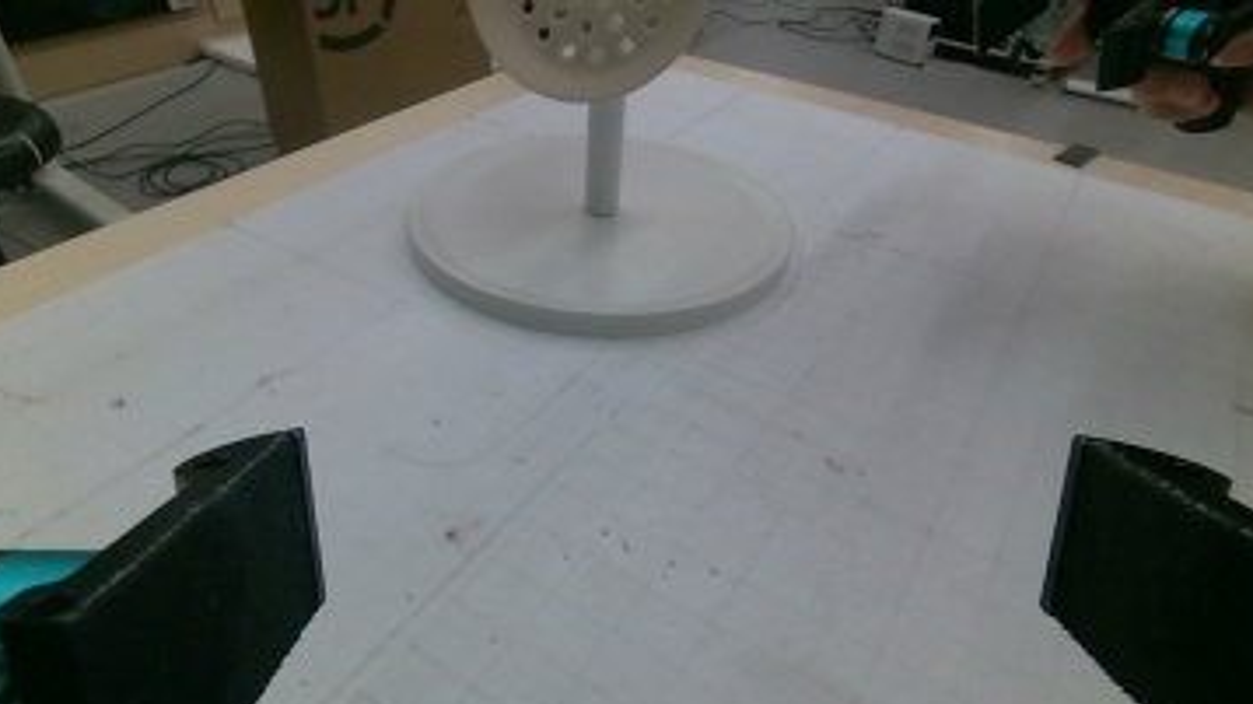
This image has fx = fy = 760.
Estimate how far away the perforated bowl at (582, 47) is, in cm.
31.9
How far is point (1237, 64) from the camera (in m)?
0.31
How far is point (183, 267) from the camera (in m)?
0.38
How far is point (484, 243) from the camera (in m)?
0.39
